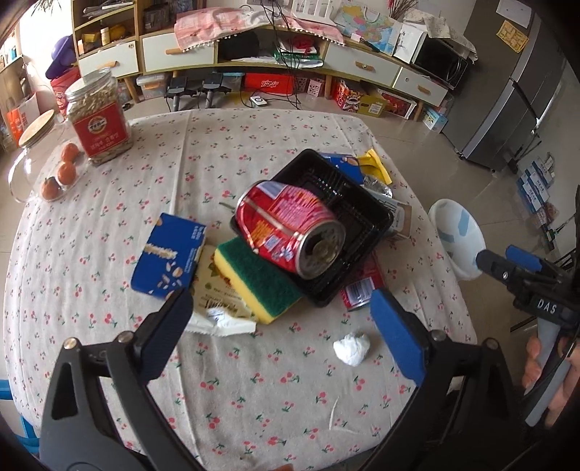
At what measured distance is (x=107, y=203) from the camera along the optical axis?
0.247 meters

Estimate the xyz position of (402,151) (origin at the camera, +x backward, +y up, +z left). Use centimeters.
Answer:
(-101.6, 40.6, -64.9)

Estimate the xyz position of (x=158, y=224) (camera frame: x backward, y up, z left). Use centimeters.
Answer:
(-21.7, 0.3, 13.3)

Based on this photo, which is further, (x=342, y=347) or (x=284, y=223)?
(x=342, y=347)

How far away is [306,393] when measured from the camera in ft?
0.586

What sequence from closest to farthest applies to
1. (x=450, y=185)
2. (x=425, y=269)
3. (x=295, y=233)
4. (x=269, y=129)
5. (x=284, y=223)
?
(x=295, y=233) < (x=284, y=223) < (x=425, y=269) < (x=269, y=129) < (x=450, y=185)

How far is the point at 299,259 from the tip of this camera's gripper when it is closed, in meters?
0.025

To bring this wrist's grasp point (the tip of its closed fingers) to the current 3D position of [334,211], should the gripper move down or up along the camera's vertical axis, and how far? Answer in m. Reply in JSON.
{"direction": "up", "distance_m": 0.051}

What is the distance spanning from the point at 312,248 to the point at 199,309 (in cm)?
12.9

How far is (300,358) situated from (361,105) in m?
1.306

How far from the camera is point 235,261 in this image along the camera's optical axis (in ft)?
0.662

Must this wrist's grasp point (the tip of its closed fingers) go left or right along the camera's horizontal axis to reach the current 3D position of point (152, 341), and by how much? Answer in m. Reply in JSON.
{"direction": "left", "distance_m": 0.048}

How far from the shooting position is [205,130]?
35.0cm

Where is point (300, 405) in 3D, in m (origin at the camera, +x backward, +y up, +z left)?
(-0.171, -0.178, -0.020)

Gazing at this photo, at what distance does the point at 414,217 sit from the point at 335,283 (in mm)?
245

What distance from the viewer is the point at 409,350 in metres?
0.066

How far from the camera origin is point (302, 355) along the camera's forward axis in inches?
7.93

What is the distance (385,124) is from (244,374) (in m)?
1.404

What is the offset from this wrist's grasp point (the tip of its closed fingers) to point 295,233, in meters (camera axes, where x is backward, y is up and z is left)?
(-0.020, 0.031, -0.011)

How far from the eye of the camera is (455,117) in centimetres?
115.4

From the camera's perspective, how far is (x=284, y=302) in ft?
0.629

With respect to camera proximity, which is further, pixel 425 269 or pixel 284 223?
pixel 425 269

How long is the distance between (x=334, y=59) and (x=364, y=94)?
10.79 inches

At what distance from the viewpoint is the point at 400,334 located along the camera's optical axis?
7.5 centimetres

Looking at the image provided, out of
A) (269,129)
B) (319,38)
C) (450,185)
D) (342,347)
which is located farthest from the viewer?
(450,185)

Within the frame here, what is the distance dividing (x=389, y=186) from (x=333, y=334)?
0.271 meters

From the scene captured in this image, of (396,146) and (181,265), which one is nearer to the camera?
(181,265)
